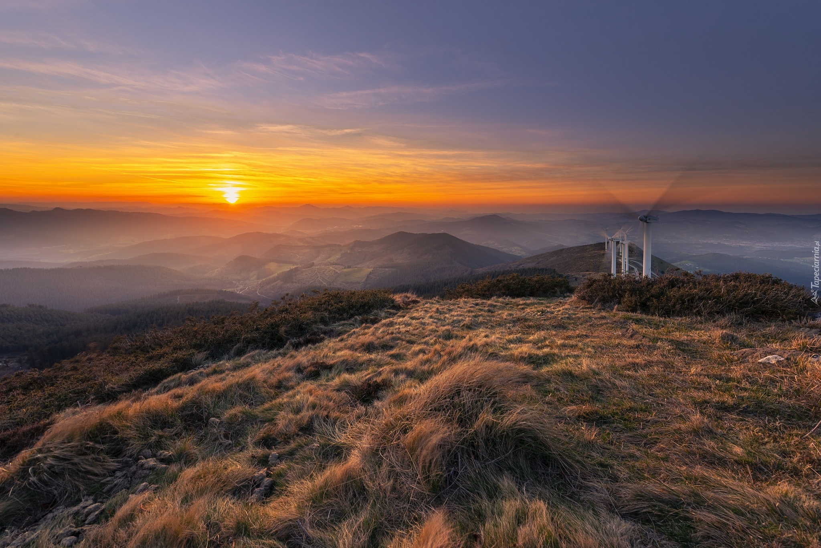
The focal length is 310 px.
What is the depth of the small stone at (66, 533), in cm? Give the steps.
Edges: (52, 538), (80, 529)
Actual size: about 31.3 cm
Size in pixels = sqrt((80 - 52)^2 + (538 - 529)^2) = 29 px
Depth = focal length * actual size / size in pixels = 310 * 31.3 / 29 = 334.6 cm
